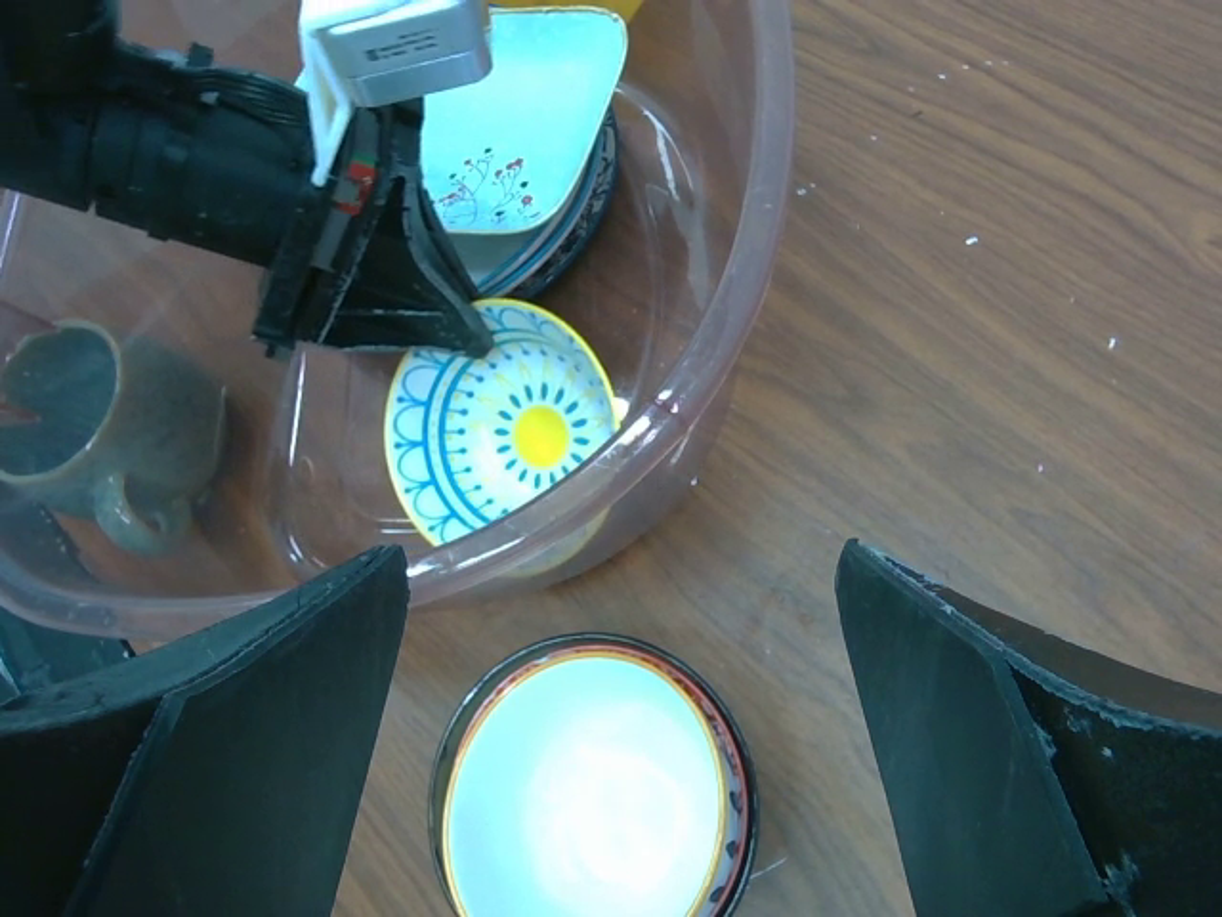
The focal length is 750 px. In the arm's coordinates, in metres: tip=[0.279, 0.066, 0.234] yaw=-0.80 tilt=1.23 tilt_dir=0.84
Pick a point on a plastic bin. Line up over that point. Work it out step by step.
Plastic bin: pixel (663, 295)
Spot straight below the gripper: (718, 664)
Gap right in the image ≈ -0.022 m
Gap up in the image ≈ 0.200 m
Image right, in the arm's axes = (cos(yaw), sin(yaw)) = (cos(-0.80), sin(-0.80)) = (0.697, -0.717)
Image up, in the arm's axes = (-sin(yaw), cos(yaw)) = (0.717, 0.697)
Move = gap right · image right + gap up · image up = -0.022 · (0.697, -0.717) + 0.200 · (0.717, 0.697) = (0.128, 0.155) m
New position = tip + move = (0.279, 0.066) + (0.128, 0.155) = (0.407, 0.221) m
Distance to move = √(0.128² + 0.155²) = 0.201 m
Lined up before moving (within 0.02 m)? 0.201 ≥ 0.02, so no
